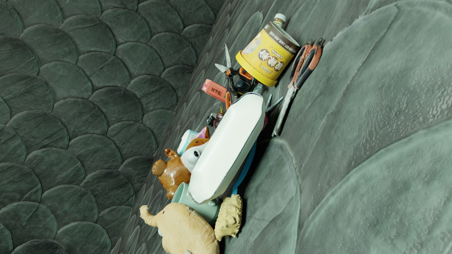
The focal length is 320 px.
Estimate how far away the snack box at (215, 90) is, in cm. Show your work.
Opposite edges: (203, 83), (225, 95)
Real size across the line of sight ≈ 8.4 cm
Apparent size = √((225 - 203)² + (95 - 83)²) = 25 px
Distance = focal length · real size / apparent size = 320 · 8.4 / 25 = 107.5 cm
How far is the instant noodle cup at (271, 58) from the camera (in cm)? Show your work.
Opposite edges: (287, 33), (250, 74)
Real size across the line of sight ≈ 13.2 cm
Apparent size = √((287 - 250)² + (74 - 33)²) = 55 px
Distance = focal length · real size / apparent size = 320 · 13.2 / 55 = 76.8 cm
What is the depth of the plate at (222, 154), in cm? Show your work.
Opposite edges: (259, 94), (196, 203)
Real size across the line of sight ≈ 26.9 cm
Apparent size = √((259 - 196)² + (203 - 94)²) = 126 px
Distance = focal length · real size / apparent size = 320 · 26.9 / 126 = 68.3 cm
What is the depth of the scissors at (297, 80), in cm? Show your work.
Opposite edges: (324, 39), (271, 134)
Real size across the line of sight ≈ 22.1 cm
Apparent size = √((324 - 271)² + (134 - 39)²) = 109 px
Distance = focal length · real size / apparent size = 320 · 22.1 / 109 = 64.9 cm
